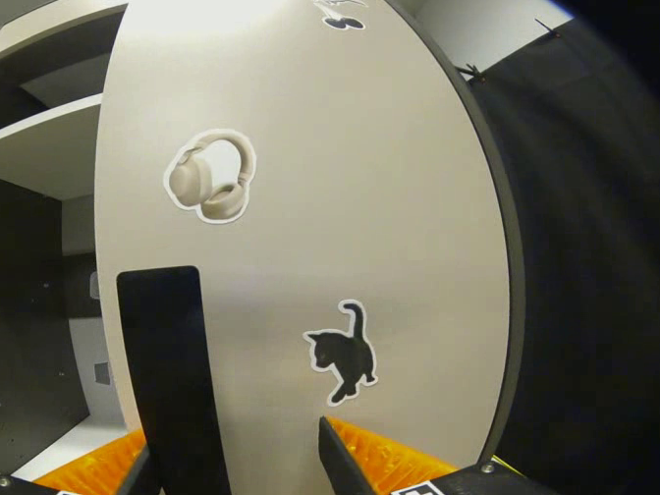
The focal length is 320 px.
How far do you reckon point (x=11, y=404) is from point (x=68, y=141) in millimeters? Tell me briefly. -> My estimate is 378 mm.
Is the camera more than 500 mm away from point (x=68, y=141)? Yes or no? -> no
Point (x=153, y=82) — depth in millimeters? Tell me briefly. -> Depth: 137 mm.
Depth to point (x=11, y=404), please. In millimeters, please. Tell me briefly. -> Its depth is about 181 mm.
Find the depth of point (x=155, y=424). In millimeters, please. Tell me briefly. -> About 97 mm from the camera.
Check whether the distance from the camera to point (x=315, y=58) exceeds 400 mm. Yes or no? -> no
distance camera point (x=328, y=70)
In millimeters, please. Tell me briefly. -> Maybe 165 mm.
